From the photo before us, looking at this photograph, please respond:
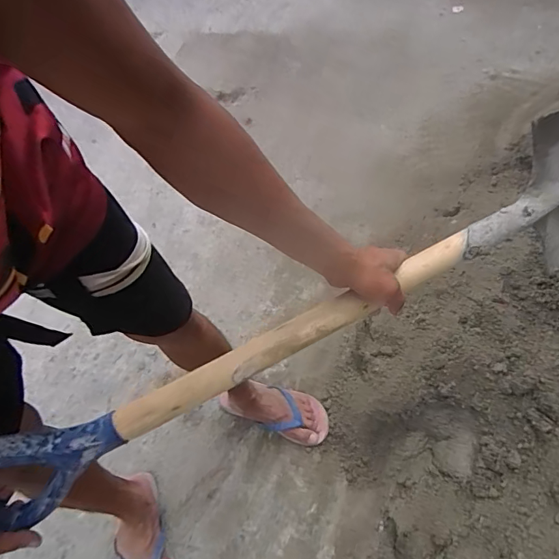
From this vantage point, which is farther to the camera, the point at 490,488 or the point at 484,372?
the point at 484,372

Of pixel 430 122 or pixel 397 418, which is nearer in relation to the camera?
pixel 397 418

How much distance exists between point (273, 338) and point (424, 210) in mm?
964

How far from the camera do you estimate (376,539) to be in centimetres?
86.2

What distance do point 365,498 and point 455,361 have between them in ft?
1.144

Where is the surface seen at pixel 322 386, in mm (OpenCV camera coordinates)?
(112, 262, 1067)

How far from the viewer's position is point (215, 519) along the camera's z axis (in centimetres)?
95.9

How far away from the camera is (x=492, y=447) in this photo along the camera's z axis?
83.0 cm

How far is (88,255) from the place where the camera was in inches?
22.53

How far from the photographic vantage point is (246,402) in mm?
993

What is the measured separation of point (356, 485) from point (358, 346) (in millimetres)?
308

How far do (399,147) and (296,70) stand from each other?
0.718 metres

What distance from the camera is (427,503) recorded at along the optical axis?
2.823 feet

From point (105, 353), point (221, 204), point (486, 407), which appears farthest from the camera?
point (105, 353)

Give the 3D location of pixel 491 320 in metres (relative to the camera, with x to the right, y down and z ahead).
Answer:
(0.481, 0.092, 0.923)

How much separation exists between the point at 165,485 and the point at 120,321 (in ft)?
1.794

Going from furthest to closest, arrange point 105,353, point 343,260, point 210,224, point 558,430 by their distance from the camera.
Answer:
1. point 210,224
2. point 105,353
3. point 558,430
4. point 343,260

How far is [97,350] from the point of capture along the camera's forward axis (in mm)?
1277

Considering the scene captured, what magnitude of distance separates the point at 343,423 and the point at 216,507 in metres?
0.324

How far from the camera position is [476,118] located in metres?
1.589

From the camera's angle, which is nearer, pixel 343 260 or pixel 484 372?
pixel 343 260

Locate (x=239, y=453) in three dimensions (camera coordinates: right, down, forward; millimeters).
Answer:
(-83, 401, 1033)

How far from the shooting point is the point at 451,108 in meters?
1.659
